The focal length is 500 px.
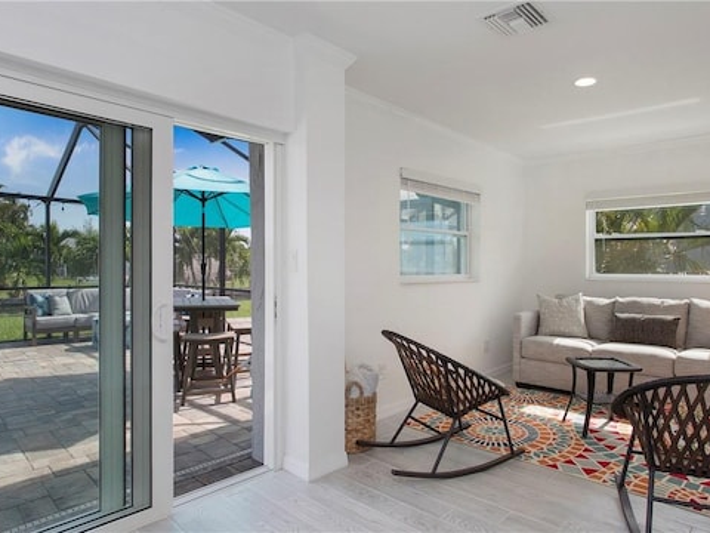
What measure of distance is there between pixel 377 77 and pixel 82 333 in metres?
2.35

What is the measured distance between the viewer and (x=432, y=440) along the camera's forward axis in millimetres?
3370

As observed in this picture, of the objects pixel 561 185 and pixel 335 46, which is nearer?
pixel 335 46

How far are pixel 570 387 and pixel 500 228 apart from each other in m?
1.81

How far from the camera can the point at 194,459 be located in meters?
3.07

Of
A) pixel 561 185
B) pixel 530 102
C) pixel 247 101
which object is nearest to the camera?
pixel 247 101

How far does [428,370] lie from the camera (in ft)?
9.82

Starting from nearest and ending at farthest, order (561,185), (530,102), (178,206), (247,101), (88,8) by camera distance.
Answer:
(88,8), (247,101), (530,102), (178,206), (561,185)

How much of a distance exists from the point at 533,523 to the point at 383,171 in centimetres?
262

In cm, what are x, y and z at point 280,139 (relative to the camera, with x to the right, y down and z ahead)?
(-43, -73, 290)

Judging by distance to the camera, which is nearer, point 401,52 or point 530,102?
point 401,52

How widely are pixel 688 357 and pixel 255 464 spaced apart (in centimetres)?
342

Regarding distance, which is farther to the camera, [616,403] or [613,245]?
[613,245]

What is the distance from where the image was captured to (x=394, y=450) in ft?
10.6

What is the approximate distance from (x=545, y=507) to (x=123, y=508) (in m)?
2.01

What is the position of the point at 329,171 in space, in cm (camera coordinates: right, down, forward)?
(-15, -56, 296)

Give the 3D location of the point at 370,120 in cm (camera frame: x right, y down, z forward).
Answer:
(12, -111, 383)

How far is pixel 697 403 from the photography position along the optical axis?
2.04m

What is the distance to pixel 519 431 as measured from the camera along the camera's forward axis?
142 inches

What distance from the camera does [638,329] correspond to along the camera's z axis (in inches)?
178

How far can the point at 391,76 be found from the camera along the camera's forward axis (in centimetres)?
333

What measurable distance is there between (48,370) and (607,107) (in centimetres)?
407

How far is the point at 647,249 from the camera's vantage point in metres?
5.19
